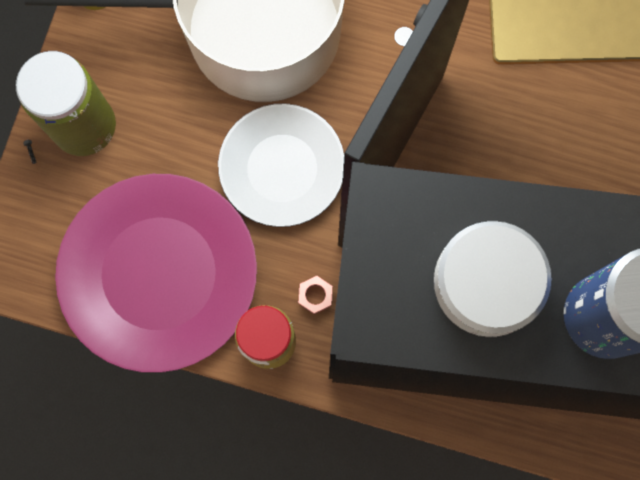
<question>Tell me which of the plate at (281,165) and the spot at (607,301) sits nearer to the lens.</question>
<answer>The spot at (607,301).</answer>
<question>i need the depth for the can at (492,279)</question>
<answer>0.716 meters.</answer>
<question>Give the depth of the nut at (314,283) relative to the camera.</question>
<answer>1.142 meters.</answer>
